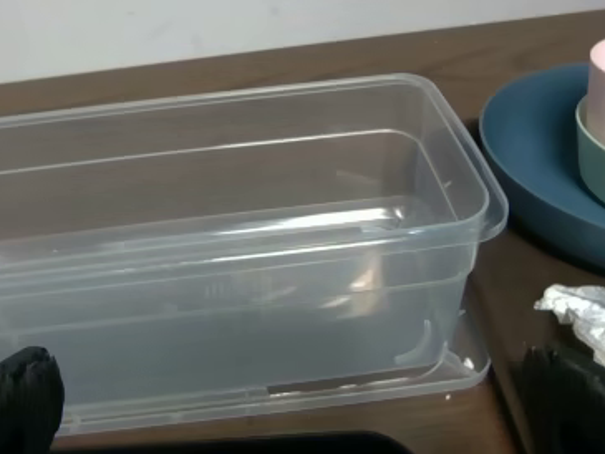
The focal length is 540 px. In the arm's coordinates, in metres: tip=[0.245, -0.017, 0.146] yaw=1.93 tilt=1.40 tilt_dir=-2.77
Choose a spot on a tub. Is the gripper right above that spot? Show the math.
Tub: at (168, 217)
Spot straight below the gripper: below the picture
Error right in the picture ≈ -0.093 m
Error up in the picture ≈ 0.228 m
Picture right, in the arm's axes = (cos(yaw), sin(yaw)) = (cos(1.93), sin(1.93)) = (-0.352, 0.936)
Picture up, in the arm's axes = (-sin(yaw), cos(yaw)) = (-0.936, -0.352)
Move = error right × picture right + error up × picture up = -0.093 × (-0.352, 0.936) + 0.228 × (-0.936, -0.352) = (-0.181, -0.167) m
Target = tip + move = (0.245, -0.017) + (-0.181, -0.167) = (0.064, -0.184) m
Distance to move = √((-0.181)² + (-0.167)²) = 0.246 m
Lined up (within 0.02 m)? 0.246 ≥ 0.02, so no
